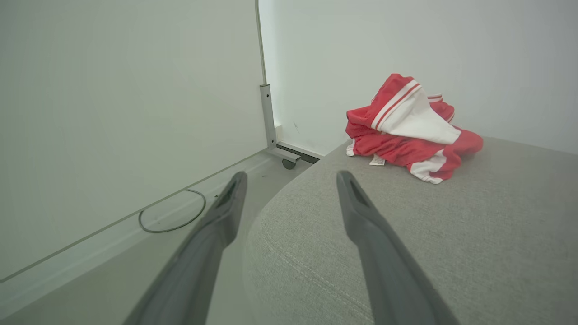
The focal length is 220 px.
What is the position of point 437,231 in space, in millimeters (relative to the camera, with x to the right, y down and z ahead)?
(176, 70, 254)

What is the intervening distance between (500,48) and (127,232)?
3.995 ft

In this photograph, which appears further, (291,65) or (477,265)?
(291,65)

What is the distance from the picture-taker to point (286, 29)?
2.804ft

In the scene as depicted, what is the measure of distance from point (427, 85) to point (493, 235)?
550 millimetres

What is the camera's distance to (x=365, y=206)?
0.287 feet

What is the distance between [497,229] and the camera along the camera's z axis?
0.795ft

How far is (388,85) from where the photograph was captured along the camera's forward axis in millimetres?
344

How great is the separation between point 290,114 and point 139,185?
2.192ft

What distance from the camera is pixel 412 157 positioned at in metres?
0.34

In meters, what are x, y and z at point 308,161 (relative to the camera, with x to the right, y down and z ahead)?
(0.091, -0.053, 1.039)

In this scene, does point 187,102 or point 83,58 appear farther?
point 187,102

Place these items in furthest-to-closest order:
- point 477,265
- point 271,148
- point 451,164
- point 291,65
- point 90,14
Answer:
point 271,148 > point 291,65 > point 90,14 > point 451,164 > point 477,265

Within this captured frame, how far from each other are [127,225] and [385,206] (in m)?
0.82

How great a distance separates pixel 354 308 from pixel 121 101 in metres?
0.73

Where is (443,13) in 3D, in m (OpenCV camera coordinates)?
(0.409, -0.425, 0.550)

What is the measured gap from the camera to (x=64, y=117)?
507mm

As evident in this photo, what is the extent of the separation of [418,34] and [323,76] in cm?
33.6

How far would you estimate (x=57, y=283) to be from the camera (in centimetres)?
57.7

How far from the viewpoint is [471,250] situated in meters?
0.23

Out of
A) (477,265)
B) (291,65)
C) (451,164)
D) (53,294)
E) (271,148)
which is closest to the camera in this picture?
(477,265)

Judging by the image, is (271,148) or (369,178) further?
(271,148)

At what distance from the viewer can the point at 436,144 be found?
329 mm
